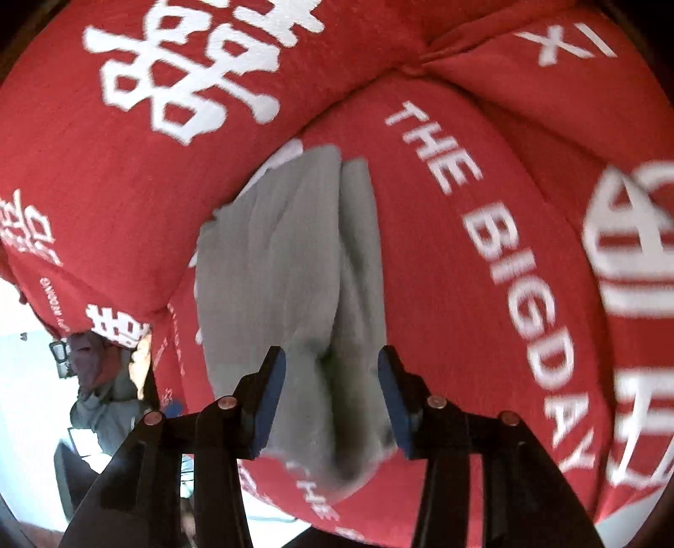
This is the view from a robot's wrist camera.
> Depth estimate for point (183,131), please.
18.1 cm.
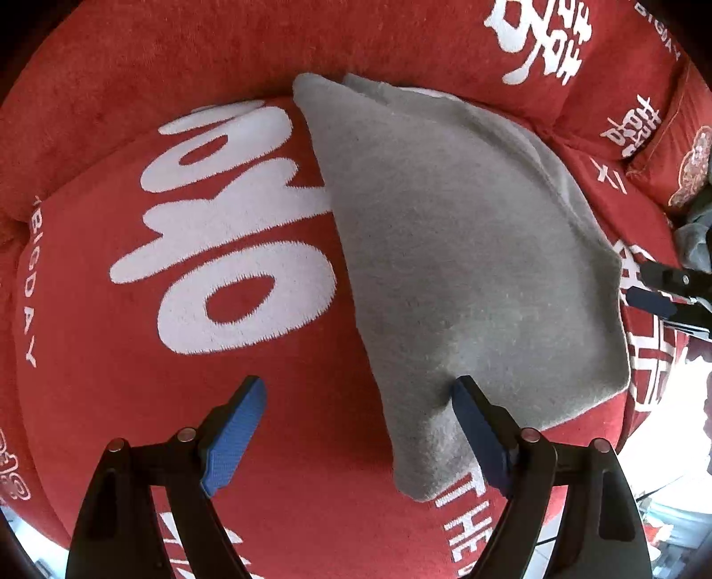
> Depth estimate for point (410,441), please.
11.7 cm.
